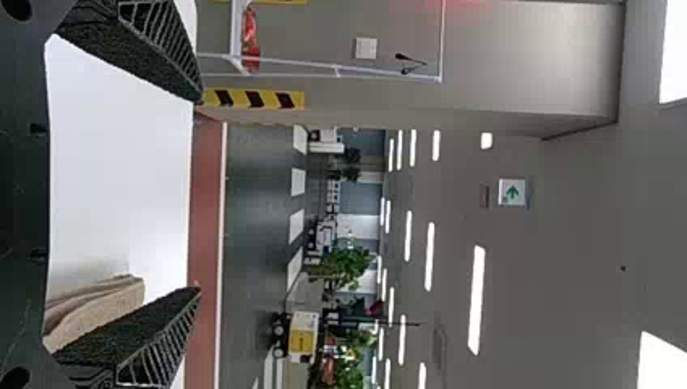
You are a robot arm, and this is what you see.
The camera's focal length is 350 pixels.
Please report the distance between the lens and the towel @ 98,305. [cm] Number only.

36.8

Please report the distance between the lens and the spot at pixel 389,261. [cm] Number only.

1022.6

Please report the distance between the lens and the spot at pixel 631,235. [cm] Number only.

195.0

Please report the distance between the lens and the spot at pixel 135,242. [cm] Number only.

49.5

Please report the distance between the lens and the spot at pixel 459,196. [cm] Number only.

510.1

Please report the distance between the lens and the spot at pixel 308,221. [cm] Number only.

976.7

